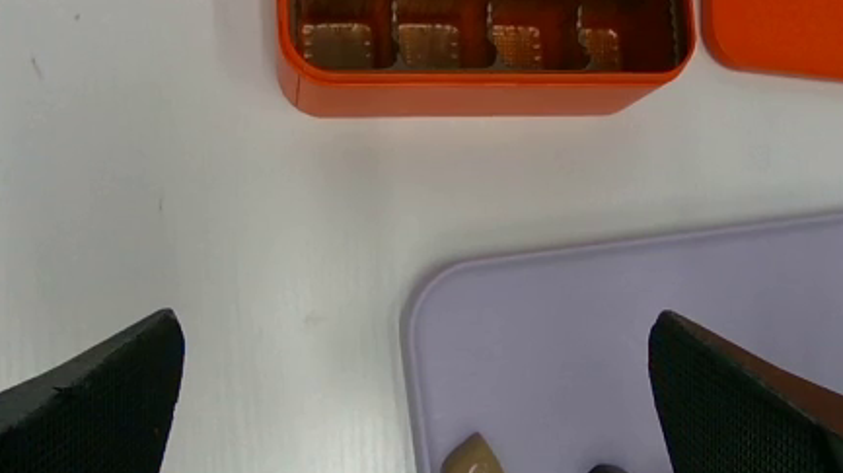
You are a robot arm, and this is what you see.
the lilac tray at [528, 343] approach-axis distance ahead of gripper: 11.6 centimetres
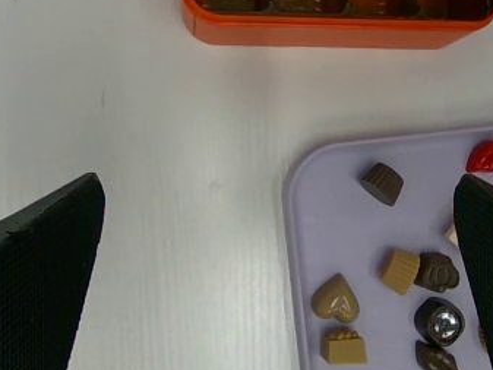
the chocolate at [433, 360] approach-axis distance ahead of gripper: 3.0 centimetres
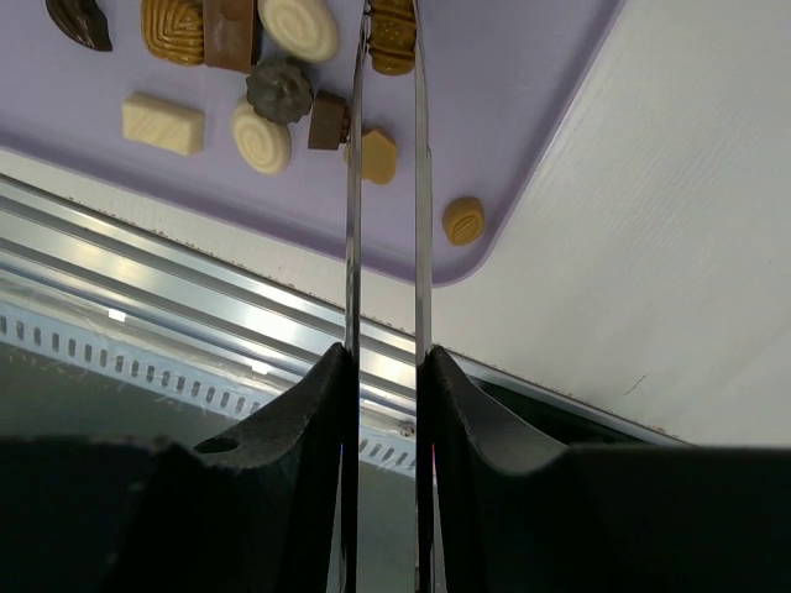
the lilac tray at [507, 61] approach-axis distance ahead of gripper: 14.3 centimetres
